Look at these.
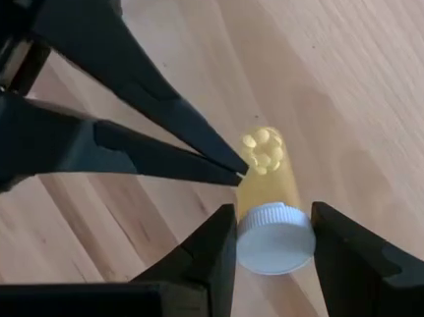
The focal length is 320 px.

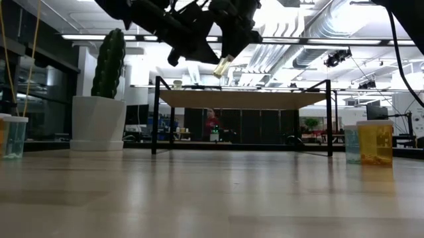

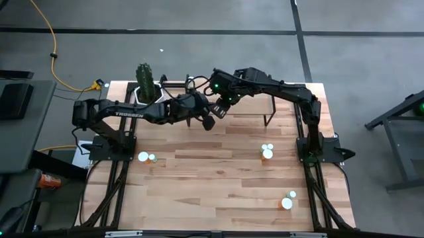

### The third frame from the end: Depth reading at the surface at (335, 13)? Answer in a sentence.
From where the picture was taken, the surface at (335, 13) is about 18.7 cm away.

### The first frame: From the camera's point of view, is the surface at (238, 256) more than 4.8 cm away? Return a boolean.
true

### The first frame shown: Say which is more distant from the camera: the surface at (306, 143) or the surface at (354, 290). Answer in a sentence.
In terms of distance to the camera, between the surface at (306, 143) and the surface at (354, 290) the larger belongs to the surface at (306, 143).

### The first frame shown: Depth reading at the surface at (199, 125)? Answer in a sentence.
The camera depth at the surface at (199, 125) is 11.3 cm.

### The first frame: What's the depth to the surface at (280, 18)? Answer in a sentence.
The estimated depth of the surface at (280, 18) from the camera is 19.1 cm.

